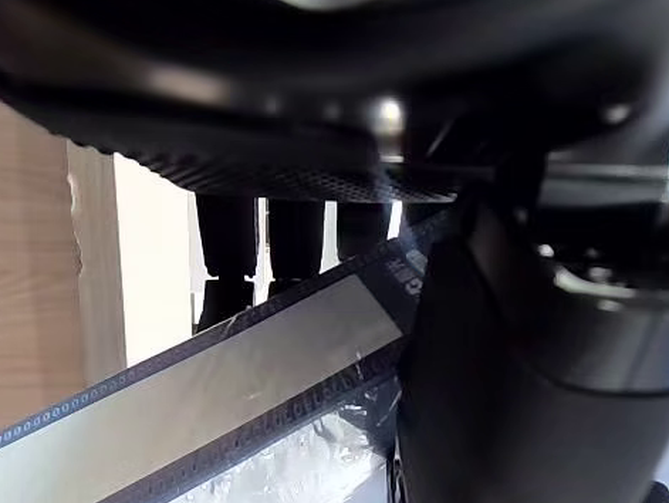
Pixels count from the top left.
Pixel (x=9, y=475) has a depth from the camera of 7cm.
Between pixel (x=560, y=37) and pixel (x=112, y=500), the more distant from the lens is pixel (x=112, y=500).
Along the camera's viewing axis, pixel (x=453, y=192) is 6cm out.
